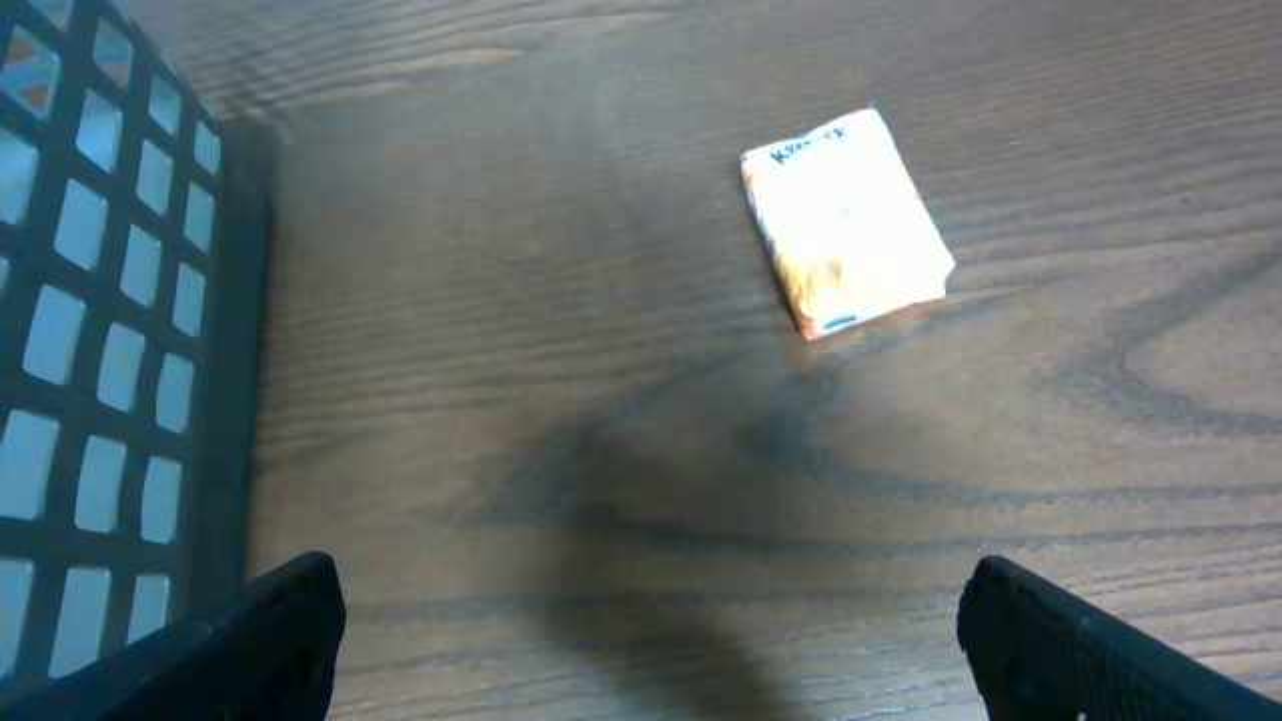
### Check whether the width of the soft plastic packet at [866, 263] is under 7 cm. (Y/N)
Y

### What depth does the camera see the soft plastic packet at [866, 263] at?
0.224 m, roughly.

